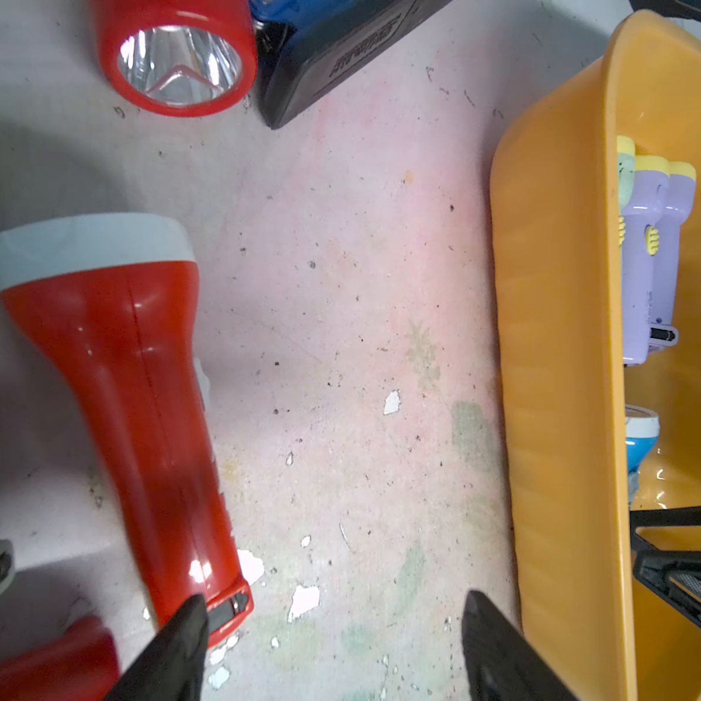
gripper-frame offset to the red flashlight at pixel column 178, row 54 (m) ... left by 0.044, then up by 0.114, then forward by 0.075
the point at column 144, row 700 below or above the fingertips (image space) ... below
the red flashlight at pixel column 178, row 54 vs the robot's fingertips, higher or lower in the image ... higher
